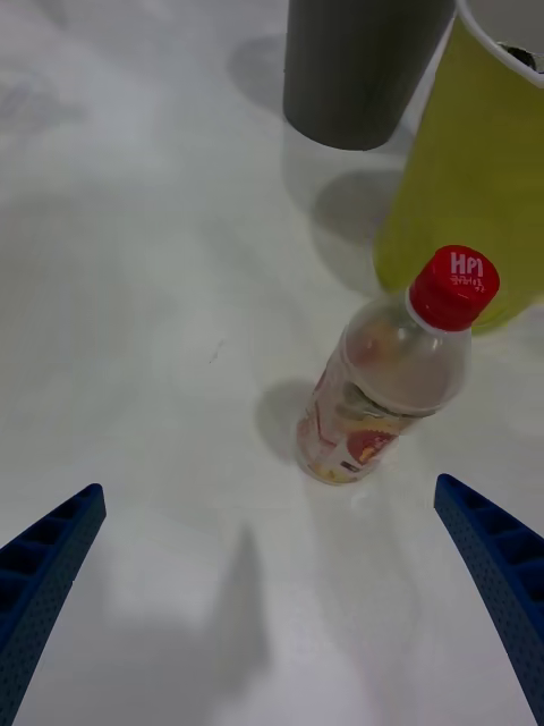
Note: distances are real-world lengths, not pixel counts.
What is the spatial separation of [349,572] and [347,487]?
6.1 centimetres

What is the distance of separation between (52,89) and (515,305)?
57.3cm

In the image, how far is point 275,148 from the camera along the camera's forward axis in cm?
53.8

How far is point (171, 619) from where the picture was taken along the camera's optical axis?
0.281 meters

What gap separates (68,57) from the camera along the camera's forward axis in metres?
0.568

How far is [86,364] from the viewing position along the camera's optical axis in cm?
36.0

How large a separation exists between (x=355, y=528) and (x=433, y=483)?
77mm

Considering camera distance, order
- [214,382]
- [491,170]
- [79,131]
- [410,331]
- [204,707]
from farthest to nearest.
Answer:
[79,131]
[214,382]
[491,170]
[204,707]
[410,331]

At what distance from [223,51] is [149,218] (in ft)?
1.168

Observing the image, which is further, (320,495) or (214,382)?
(214,382)

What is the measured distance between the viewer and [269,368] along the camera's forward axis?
15.16 inches

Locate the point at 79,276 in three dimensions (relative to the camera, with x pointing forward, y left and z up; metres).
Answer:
(0.402, 0.170, 0.082)

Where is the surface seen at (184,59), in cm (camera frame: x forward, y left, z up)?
(60.7, 11.5, 42.3)

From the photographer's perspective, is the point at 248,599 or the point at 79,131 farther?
the point at 79,131

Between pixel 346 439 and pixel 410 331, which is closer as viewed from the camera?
pixel 410 331

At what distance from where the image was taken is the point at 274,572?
305 mm

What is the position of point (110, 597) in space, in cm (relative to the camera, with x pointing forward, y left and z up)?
(28.2, 10.0, -14.8)

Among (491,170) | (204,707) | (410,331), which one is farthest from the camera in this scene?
(491,170)

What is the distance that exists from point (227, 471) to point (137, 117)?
0.443 metres

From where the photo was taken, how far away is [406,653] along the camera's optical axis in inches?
11.54

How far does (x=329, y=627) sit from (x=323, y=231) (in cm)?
36.9

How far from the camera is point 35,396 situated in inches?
13.39

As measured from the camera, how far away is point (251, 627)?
28.6 cm
